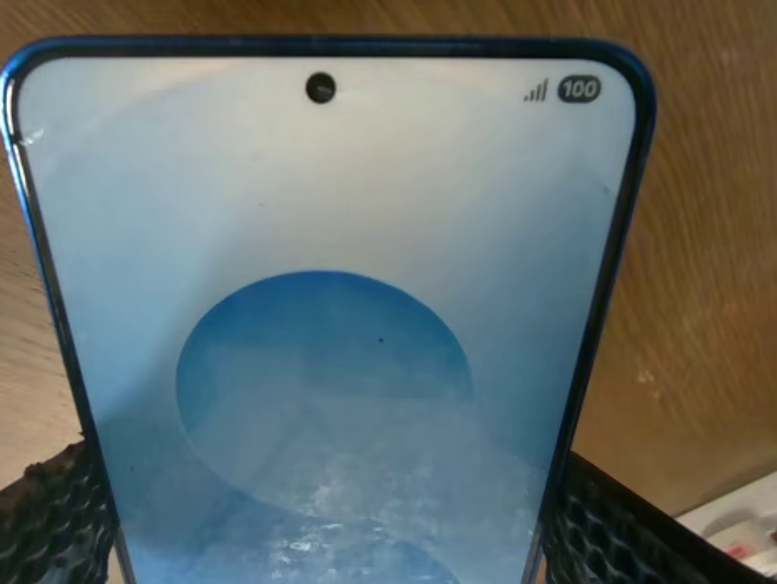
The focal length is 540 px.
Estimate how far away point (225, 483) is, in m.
0.088
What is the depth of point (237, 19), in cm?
13.8
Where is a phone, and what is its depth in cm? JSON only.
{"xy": [327, 209], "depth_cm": 6.6}
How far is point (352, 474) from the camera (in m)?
0.087
